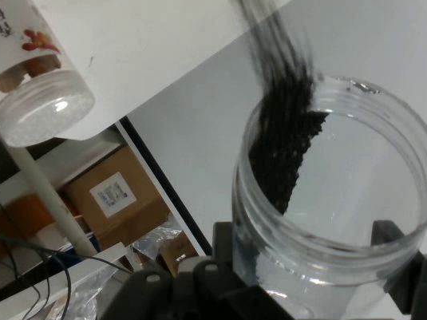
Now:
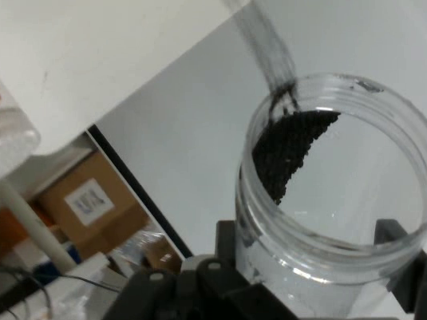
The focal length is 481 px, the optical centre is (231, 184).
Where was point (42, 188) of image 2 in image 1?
[70, 178]
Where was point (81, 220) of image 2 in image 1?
[103, 212]
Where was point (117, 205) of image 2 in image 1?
[139, 199]
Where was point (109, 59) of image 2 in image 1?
[150, 50]
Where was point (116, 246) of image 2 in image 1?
[135, 240]
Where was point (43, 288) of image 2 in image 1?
[66, 271]
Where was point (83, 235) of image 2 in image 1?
[104, 226]
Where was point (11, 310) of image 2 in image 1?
[36, 287]
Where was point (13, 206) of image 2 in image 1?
[41, 191]
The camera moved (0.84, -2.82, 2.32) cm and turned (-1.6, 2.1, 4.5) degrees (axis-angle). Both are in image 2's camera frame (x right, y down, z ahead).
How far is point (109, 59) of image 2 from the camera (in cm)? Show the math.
Same point in image 1: (150, 50)
Lens distortion: small
With the camera's turn undone = (150, 50) rotated by (1.6, -2.1, -4.5) degrees = (120, 42)
Shift in y = 42 - 59 = -17 px
Pixels from centre = 42 - 184 = -142 px
Depth = (focal length * move down - pixels from centre * move ahead) / shift = (481 * (-2.82) - (-142) * 2.32) / (-17) = (-1356.42 - (-329.44)) / (-17) = -1026.98 / (-17) = 60.4 cm
